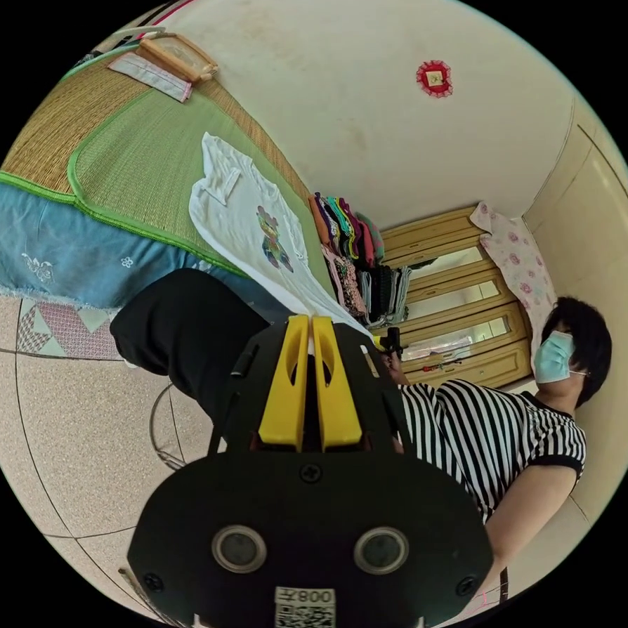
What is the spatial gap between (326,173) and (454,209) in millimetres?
2027

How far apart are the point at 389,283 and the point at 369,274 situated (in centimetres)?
24.8

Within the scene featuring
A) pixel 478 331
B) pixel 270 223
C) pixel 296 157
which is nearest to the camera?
pixel 270 223

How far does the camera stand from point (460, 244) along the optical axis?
2149 millimetres

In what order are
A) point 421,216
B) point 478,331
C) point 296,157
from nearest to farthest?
point 296,157
point 478,331
point 421,216

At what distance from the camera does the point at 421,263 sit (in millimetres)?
2376

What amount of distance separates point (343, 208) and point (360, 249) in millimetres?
568

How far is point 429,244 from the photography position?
2.336 meters

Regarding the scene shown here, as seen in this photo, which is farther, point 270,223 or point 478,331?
point 478,331

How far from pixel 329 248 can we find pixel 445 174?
1708 millimetres

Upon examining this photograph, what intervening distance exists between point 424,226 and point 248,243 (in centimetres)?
269.7

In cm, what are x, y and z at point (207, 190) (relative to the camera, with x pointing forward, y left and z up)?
(49.5, 32.9, 39.2)

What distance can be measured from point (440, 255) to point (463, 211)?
862 millimetres

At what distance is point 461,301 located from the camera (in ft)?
7.041

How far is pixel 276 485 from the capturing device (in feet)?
0.136

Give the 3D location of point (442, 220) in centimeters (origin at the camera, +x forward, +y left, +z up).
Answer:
(229.4, -182.3, 134.7)

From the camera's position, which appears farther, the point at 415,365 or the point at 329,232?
the point at 415,365

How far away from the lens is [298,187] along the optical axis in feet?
4.972

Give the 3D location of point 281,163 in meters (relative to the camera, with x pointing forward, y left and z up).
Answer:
(1.276, 0.248, 1.180)

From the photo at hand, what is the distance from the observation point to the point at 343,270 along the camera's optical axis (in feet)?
5.320

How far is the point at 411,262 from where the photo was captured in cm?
241.3

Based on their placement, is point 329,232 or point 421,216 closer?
point 329,232

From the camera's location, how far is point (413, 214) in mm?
2379
